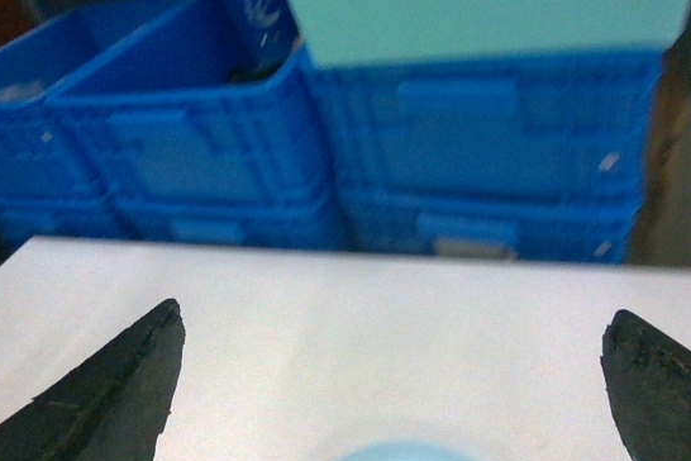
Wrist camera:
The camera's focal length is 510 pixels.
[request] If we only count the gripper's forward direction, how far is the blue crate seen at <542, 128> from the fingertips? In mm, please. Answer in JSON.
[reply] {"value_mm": 354}
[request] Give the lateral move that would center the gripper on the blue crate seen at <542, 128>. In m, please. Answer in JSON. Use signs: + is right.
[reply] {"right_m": 0.161}
